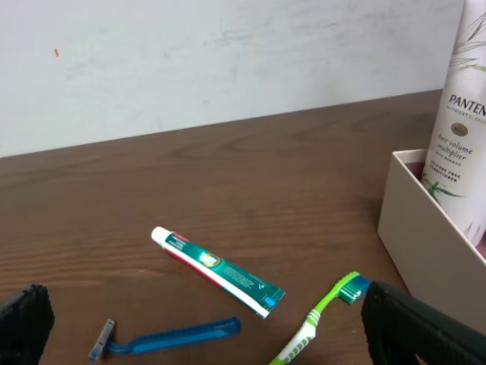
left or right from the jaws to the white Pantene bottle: Right.
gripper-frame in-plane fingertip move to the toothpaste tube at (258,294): 5.1 centimeters right, 13.2 centimeters down.
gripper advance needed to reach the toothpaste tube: 13.6 centimeters.
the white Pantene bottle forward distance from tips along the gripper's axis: 13.0 centimeters.
